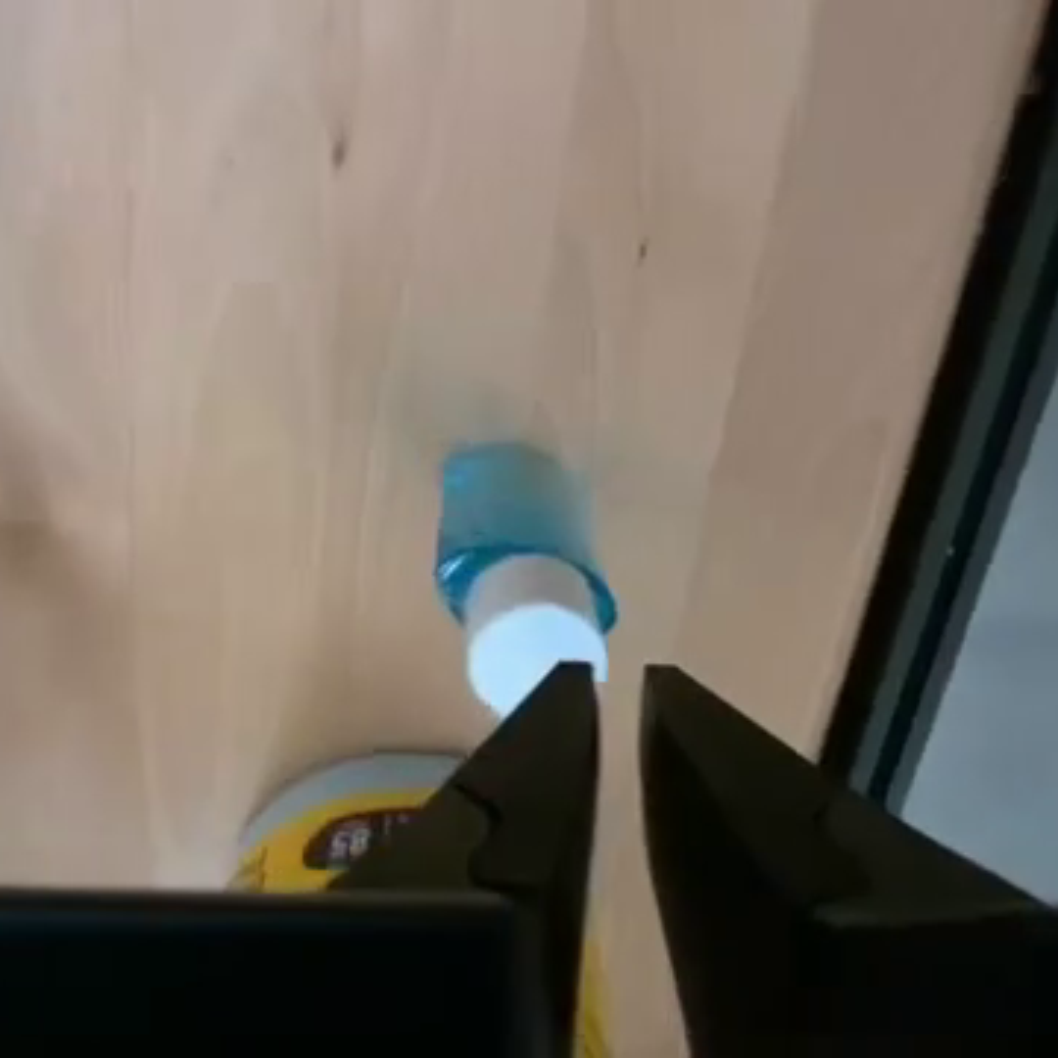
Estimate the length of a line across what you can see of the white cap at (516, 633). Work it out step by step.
Real span ≈ 2.1 cm
Opposite edges: (467, 647), (595, 613)
Span in the image = √((595 − 467)² + (647 − 613)²) = 132 px
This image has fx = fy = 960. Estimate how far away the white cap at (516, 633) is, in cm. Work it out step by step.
Depth = focal length × real span / span in the image = 960 × 2.1 / 132 = 15.3 cm
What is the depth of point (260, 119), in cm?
20.1
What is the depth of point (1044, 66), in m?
0.206
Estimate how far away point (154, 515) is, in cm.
23.4
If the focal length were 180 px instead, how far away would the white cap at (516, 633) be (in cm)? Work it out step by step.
Depth = focal length × real span / span in the image = 180 × 2.1 / 132 = 2.9 cm
